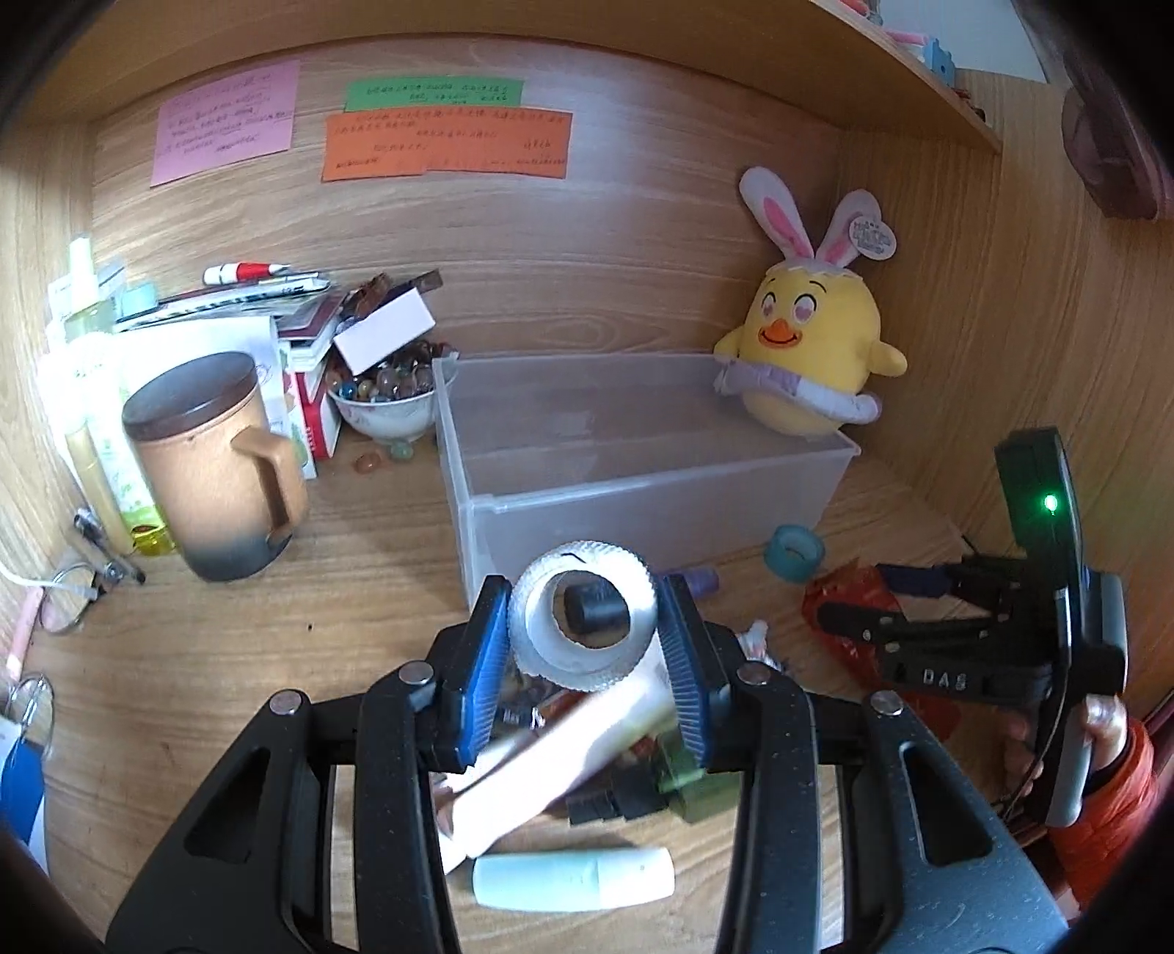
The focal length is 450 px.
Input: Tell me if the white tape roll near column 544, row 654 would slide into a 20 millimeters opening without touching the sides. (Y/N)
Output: N.
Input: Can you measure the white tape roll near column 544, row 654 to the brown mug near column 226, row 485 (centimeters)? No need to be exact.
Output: 19
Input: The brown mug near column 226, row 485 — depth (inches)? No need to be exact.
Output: 7
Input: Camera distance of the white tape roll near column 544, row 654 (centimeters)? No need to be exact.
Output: 11
